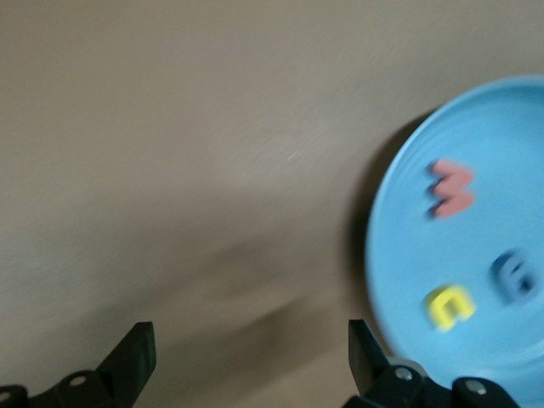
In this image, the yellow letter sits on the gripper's right.
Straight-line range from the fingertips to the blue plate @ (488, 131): 186 mm.
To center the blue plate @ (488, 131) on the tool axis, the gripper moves 147 mm to the right and 101 mm up.
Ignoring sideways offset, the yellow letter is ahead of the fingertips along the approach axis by 41 mm.
